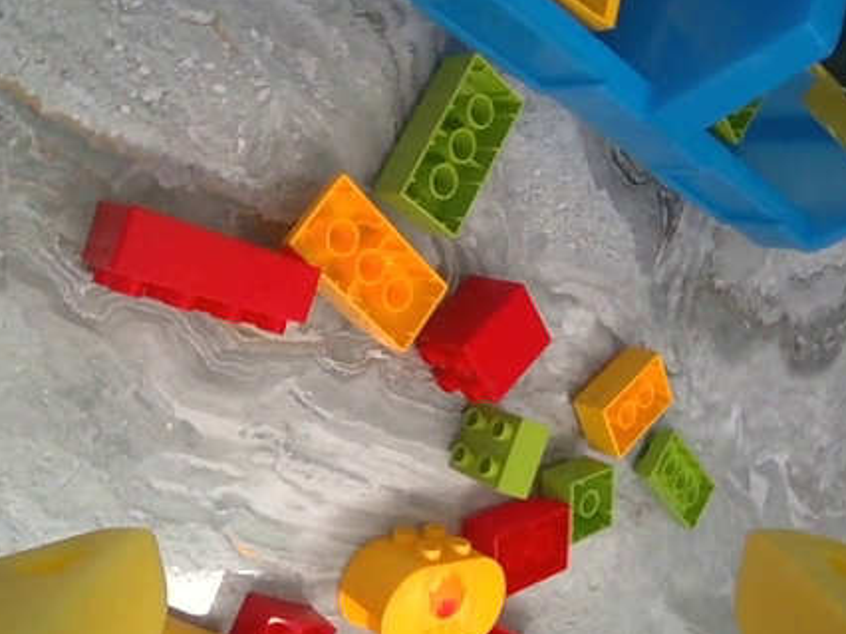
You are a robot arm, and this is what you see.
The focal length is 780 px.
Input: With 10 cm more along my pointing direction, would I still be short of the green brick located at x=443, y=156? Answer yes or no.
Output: Yes
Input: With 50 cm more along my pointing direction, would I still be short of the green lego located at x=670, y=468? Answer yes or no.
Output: No
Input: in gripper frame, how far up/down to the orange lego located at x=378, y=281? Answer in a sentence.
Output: For the arm to point straight at the orange lego located at x=378, y=281, its up/down shift in the end effector's frame is 4.9 cm down.
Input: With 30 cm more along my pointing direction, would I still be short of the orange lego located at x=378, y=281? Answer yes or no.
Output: No
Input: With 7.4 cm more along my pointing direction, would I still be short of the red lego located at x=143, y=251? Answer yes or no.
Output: Yes
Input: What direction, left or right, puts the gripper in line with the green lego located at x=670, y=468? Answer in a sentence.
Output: The lateral correction needed for the green lego located at x=670, y=468 is to the right.
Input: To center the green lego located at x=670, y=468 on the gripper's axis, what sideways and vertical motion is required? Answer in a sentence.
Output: In the gripper frame, pointing the fingers straight at the green lego located at x=670, y=468 calls for a shift of 12.4 cm right and 20.7 cm down.
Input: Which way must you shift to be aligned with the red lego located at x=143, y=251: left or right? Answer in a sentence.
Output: With the gripper as reference, the red lego located at x=143, y=251 sits to the left.
